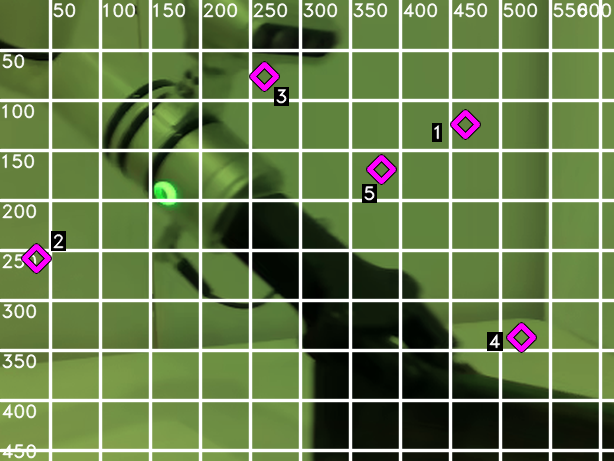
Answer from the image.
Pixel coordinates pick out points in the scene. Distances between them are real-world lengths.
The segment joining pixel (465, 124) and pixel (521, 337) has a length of 7.8 inches.
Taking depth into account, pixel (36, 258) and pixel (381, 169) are 12.1 inches apart.
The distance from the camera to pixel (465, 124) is 31.0 inches.
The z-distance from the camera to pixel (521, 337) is 31.3 inches.
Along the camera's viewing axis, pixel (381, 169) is 30.6 inches out.
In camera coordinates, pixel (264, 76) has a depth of 28.8 inches.
